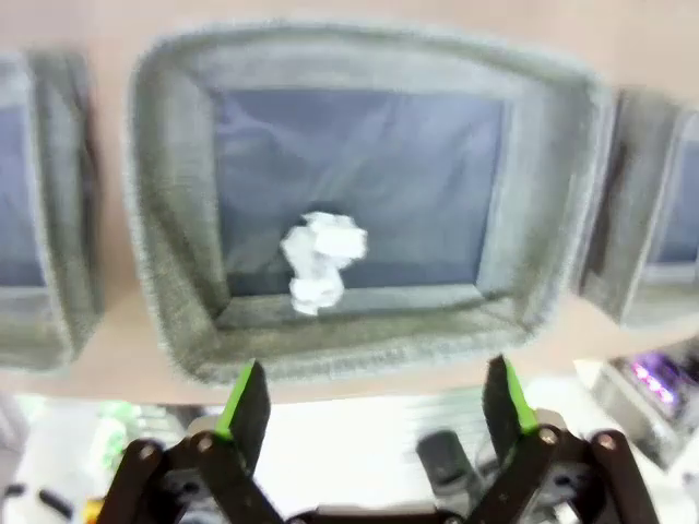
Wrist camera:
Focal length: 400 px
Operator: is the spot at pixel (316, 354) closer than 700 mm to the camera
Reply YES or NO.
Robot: YES
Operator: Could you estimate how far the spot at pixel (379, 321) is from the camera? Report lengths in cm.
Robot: Roughly 31.9 cm from the viewpoint.
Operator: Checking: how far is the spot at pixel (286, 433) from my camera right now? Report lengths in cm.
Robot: It's roughly 58.5 cm from the lens.
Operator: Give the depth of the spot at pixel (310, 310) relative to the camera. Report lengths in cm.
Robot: That's 27.3 cm.
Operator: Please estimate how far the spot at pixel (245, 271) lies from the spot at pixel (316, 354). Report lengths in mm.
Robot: It comes to 83 mm.
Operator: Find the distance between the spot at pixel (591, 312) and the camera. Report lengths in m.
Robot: 0.395 m or so.
